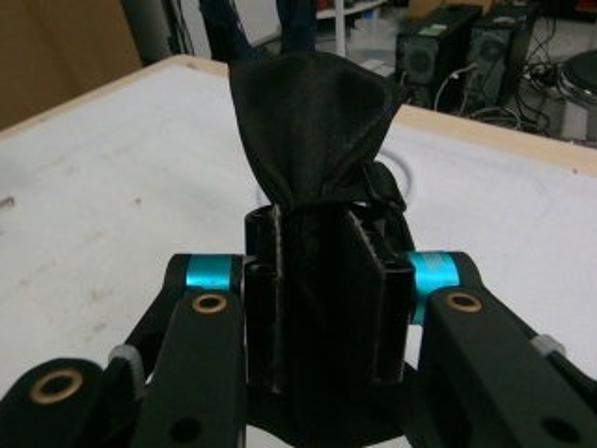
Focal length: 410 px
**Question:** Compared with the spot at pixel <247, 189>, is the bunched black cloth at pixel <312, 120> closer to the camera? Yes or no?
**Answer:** Yes.

